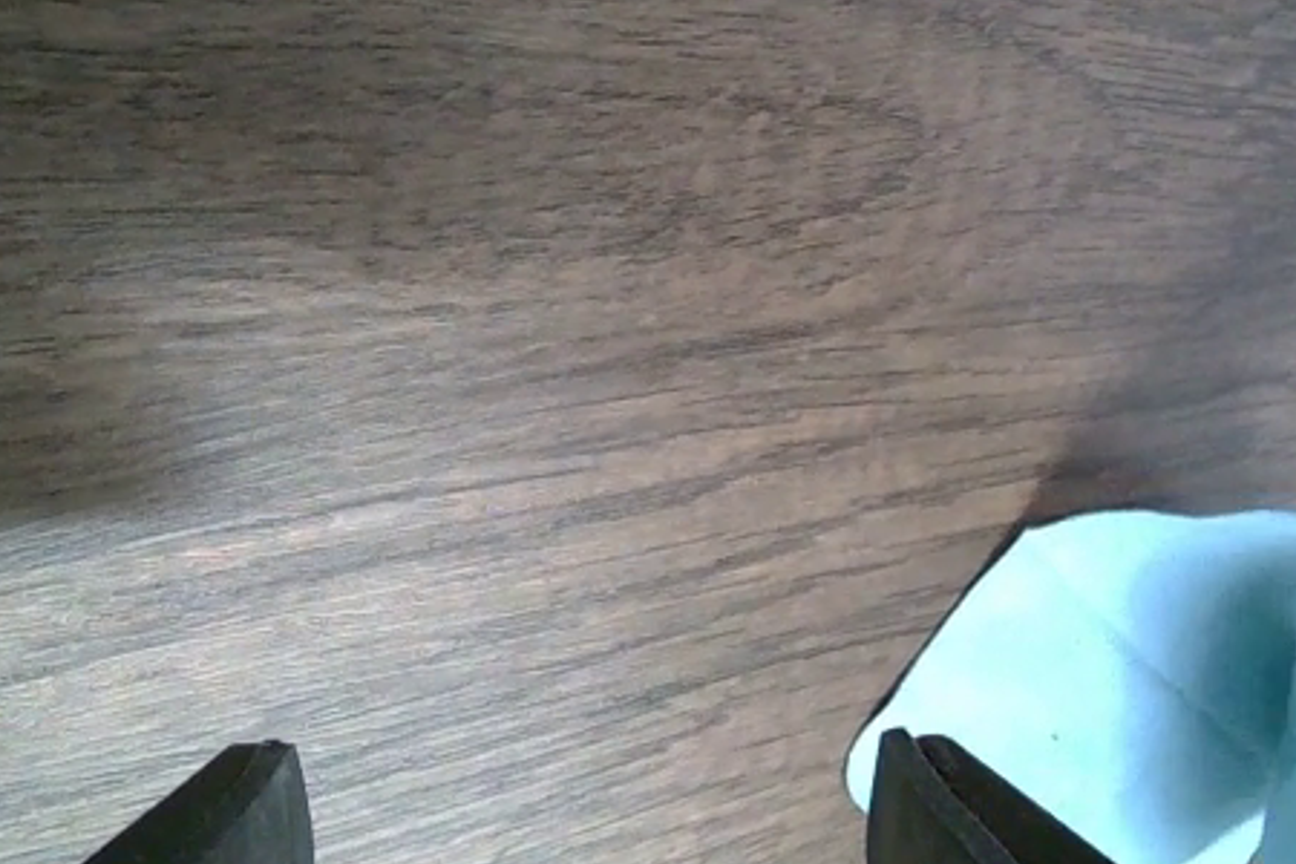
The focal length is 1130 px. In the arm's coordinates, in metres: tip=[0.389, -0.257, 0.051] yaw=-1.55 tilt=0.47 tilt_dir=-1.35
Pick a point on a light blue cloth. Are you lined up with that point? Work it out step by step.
Light blue cloth: pixel (1216, 692)
Spot straight below the gripper: (427, 583)
Gap right in the picture ≈ 0.128 m
Gap up in the picture ≈ -0.045 m
Picture right, in the arm's axes = (cos(yaw), sin(yaw)) = (cos(-1.55), sin(-1.55)) = (0.021, -1.000)
Picture up, in the arm's axes = (-sin(yaw), cos(yaw)) = (1.000, 0.021)
Move = gap right × picture right + gap up × picture up = 0.128 × (0.021, -1.000) + (-0.045) × (1.000, 0.021) = (-0.042, -0.129) m
Goal = tip + move = (0.389, -0.257) + (-0.042, -0.129) = (0.347, -0.386) m
Distance to move = √((-0.042)² + (-0.129)²) = 0.136 m
Lined up (within 0.02 m)? 0.136 ≥ 0.02, so no
